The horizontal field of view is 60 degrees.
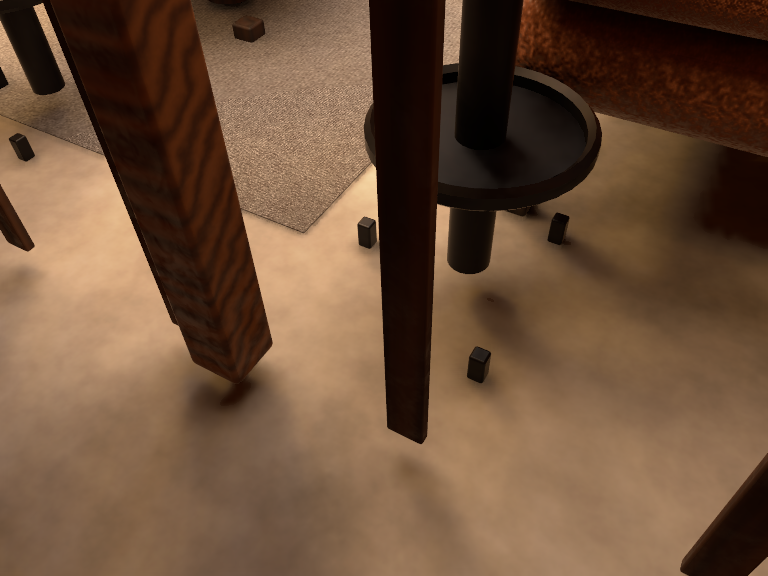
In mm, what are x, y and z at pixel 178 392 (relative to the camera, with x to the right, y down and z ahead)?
(-345, 176, 1114)

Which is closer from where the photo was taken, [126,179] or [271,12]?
[126,179]

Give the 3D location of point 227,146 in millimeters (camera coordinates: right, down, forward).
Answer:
(-374, -338, 1584)

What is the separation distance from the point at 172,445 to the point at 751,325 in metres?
1.01

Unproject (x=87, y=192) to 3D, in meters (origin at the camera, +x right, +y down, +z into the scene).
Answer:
(-0.665, -0.214, 1.488)

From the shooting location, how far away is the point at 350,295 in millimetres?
1254

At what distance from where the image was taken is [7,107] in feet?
5.67

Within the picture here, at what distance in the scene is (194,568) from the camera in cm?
91.5

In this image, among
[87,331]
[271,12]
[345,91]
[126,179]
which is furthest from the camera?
[271,12]

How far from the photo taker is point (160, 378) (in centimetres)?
113.5

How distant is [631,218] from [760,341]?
0.36 metres

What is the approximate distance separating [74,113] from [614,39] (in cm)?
133.5

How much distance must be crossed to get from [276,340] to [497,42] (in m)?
0.62

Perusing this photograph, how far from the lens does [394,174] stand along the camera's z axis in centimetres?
63.0

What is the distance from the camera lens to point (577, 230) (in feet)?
4.46

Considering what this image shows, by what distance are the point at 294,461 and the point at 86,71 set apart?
617 mm

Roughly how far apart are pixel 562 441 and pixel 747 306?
471 mm

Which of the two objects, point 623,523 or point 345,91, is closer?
point 623,523

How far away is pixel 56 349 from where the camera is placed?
118.4 centimetres

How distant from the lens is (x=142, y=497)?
988 mm

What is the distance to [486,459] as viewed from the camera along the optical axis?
3.332 ft

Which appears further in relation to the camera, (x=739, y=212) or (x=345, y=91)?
(x=345, y=91)

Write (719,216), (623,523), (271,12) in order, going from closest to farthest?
(623,523)
(719,216)
(271,12)
